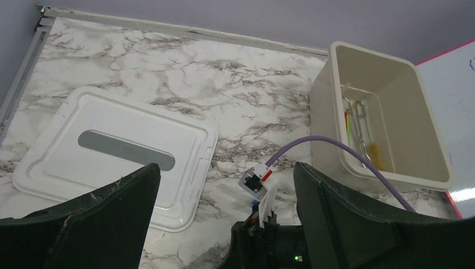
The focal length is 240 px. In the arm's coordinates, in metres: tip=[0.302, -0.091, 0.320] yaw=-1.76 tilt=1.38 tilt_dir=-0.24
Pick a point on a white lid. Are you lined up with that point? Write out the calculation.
White lid: pixel (109, 134)
Spot straight below the gripper: (191, 233)
Error right in the image ≈ -0.161 m
Error up in the image ≈ 0.161 m
Image right, in the arm's axes = (cos(yaw), sin(yaw)) = (cos(-1.76), sin(-1.76)) = (-0.188, -0.982)
Image up, in the arm's axes = (-sin(yaw), cos(yaw)) = (0.982, -0.188)
Move = error right × image right + error up × image up = -0.161 × (-0.188, -0.982) + 0.161 × (0.982, -0.188) = (0.188, 0.128) m
Goal = tip + move = (0.302, -0.091) + (0.188, 0.128) = (0.490, 0.037) m
Distance to move = √(0.188² + 0.128²) = 0.227 m
Lined up (within 0.02 m)? 0.227 ≥ 0.02, so no
